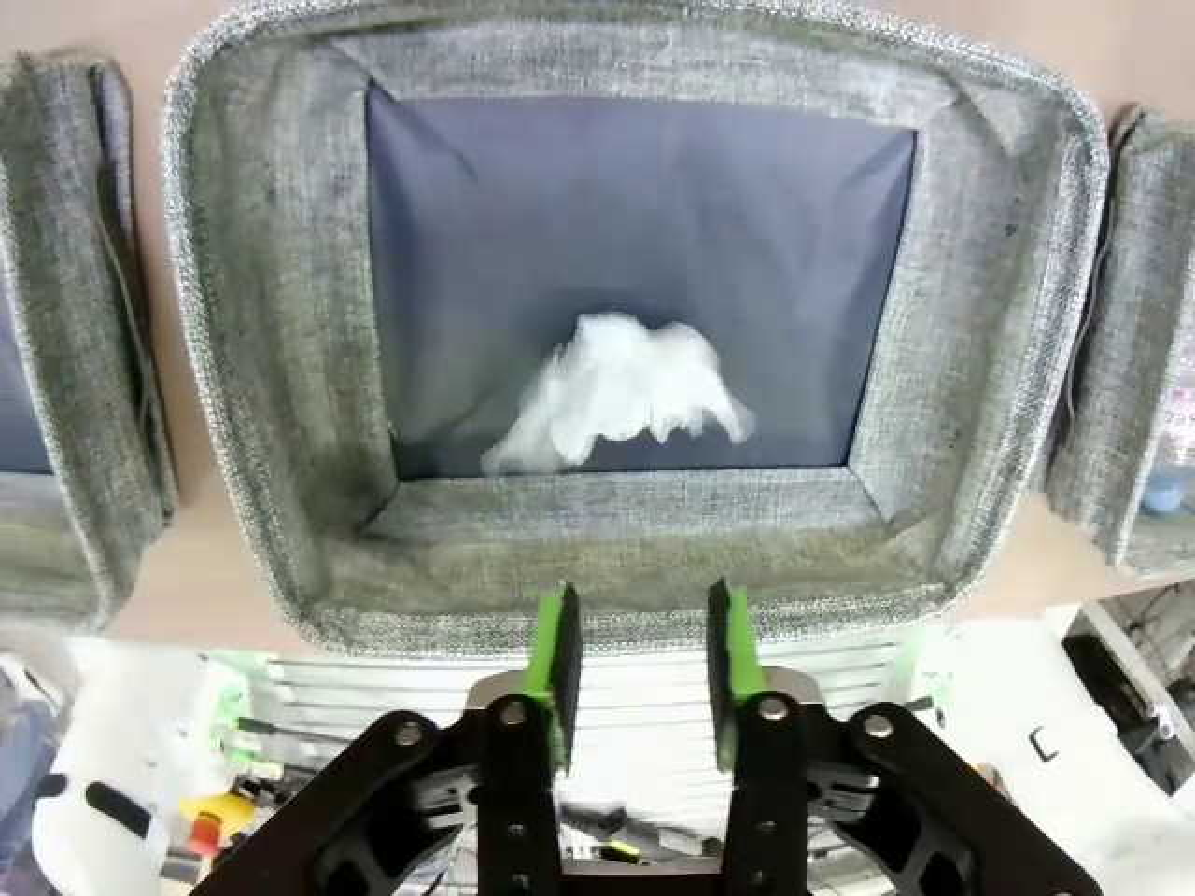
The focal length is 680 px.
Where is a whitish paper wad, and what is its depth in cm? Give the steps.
Pixel: (624, 392)
Endpoints: (599, 313), (618, 441)
Size in the image = sqrt((618 - 599)^2 + (441 - 313)^2) = 129 px
Real size: about 5.4 cm
Depth = focal length * real size / size in the image = 680 * 5.4 / 129 = 28.5 cm
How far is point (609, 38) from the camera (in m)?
0.197
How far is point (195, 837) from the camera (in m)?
0.563
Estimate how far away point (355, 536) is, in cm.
27.8
